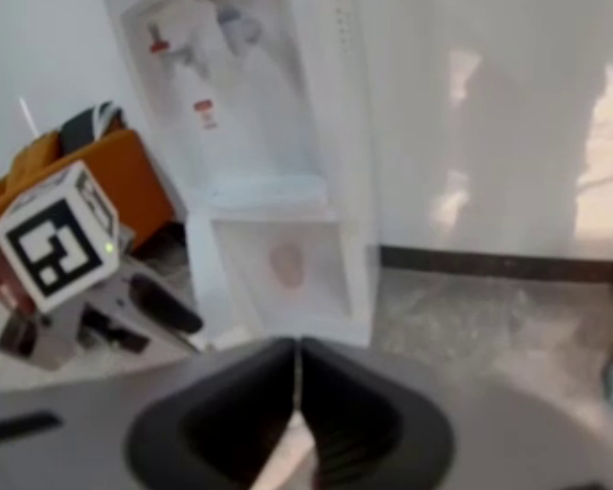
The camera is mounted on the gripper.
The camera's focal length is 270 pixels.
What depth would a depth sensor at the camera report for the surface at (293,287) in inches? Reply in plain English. From where the picture was taken, the surface at (293,287) is about 27.8 inches away.
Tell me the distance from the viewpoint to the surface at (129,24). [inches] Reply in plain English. The distance between the lens and the surface at (129,24) is 9.8 inches.
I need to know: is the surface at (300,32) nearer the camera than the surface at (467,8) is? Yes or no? yes
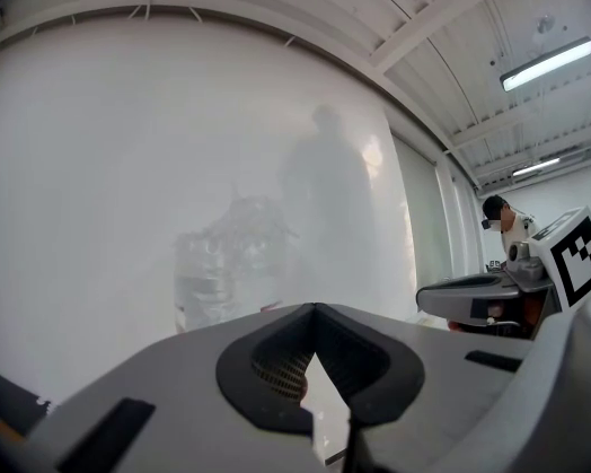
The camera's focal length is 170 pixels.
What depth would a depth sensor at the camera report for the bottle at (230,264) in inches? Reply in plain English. From where the picture was taken, the bottle at (230,264) is about 12.5 inches away.
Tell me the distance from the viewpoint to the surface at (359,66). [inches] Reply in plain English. The distance between the lens and the surface at (359,66) is 36.2 inches.
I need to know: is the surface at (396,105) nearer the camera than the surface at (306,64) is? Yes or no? no
